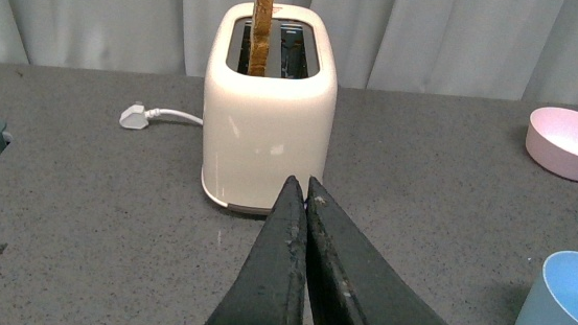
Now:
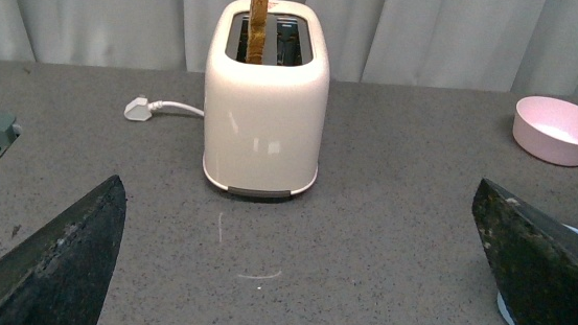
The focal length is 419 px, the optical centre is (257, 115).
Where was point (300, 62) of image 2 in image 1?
[306, 72]
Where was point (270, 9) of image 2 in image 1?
[274, 15]
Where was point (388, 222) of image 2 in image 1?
[396, 242]
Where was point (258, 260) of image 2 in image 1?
hidden
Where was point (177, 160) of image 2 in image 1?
[174, 172]
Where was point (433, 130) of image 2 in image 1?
[442, 141]
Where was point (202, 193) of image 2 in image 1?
[200, 209]
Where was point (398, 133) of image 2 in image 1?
[406, 144]
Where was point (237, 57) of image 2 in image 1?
[239, 67]
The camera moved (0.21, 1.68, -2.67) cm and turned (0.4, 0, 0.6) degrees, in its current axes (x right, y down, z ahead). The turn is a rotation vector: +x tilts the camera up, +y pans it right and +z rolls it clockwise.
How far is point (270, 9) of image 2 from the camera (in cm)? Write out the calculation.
In image 1: (274, 15)
Lens distortion: small
Corrected for the turn = (274, 15) rotated by (-0.4, 0, -0.6) degrees = (273, 18)
Disparity in y = 18 - 9 = 9 px, too small to triangulate
Depth: about 52.4 cm
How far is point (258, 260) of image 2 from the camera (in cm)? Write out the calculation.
In image 1: hidden, so can't triangulate
Depth: about 41.2 cm
